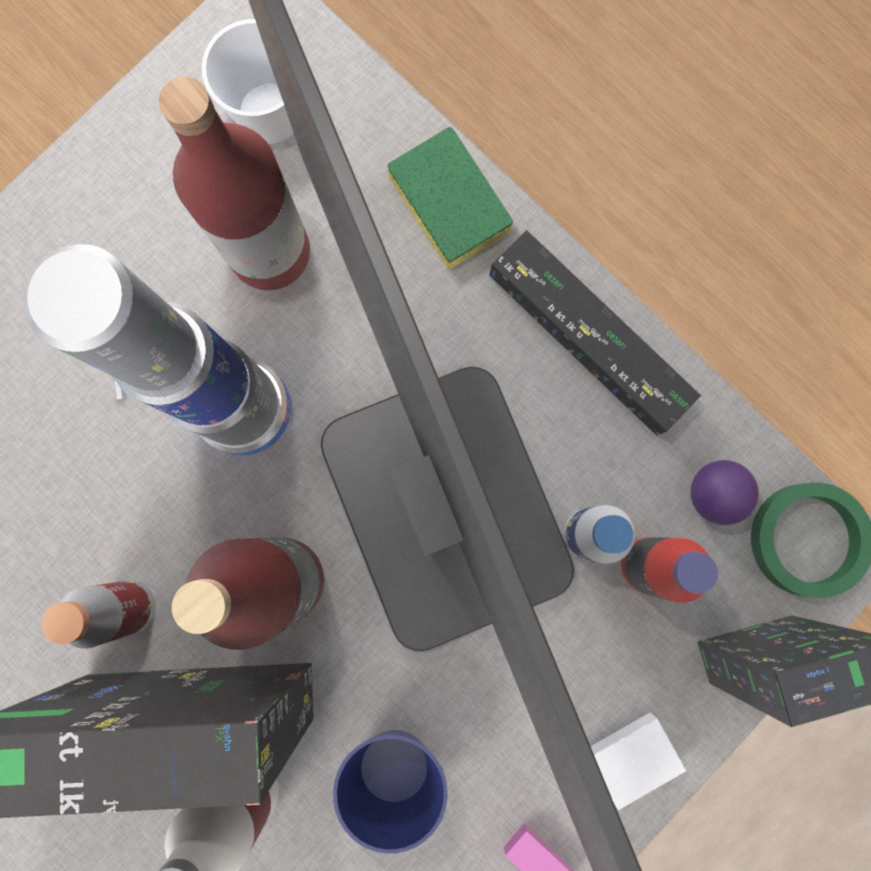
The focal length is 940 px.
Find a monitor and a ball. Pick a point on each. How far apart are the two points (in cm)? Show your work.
Monitor: at (504, 466), depth ≈ 83.5 cm
Ball: at (724, 492), depth ≈ 78.8 cm
Gap in the image plane ≈ 18.2 cm
Depth gap = 83.5 - 78.8 = 4.7 cm
Straight-line distance = √(gap in the image plane² + depth gap²) = √(18.2² + 4.7²) = 18.8 cm
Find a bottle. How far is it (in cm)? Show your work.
Pixel: (669, 569)
Edge pixels: (662, 598), (677, 538)
Apparent size = √((677 - 662)² + (598 - 538)²) = 62 px
Physical size ≈ 4.8 cm
Distance = focal length · physical size / apparent size = 940 · 4.8 / 62 = 72.8 cm
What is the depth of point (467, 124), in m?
1.841
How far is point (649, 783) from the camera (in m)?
0.790
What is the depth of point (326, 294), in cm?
86.0
